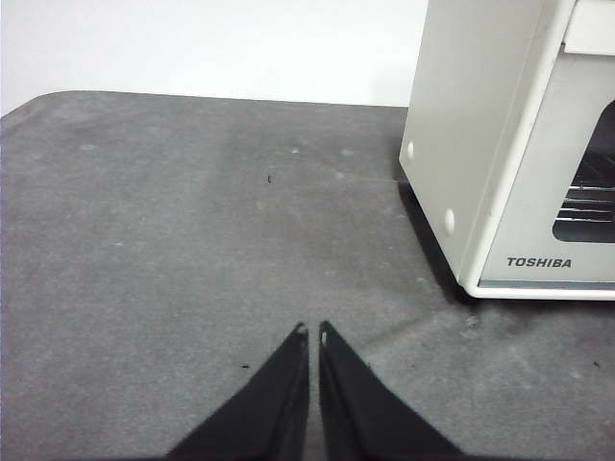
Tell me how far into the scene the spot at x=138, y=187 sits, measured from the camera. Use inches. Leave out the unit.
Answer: 16.9
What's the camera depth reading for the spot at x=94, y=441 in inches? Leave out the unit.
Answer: 8.4
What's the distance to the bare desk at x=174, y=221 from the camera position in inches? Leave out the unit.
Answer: 15.1
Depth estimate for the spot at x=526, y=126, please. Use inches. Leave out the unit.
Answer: 8.6
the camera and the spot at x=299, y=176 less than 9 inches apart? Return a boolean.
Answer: False
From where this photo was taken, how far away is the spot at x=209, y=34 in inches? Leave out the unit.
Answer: 25.1
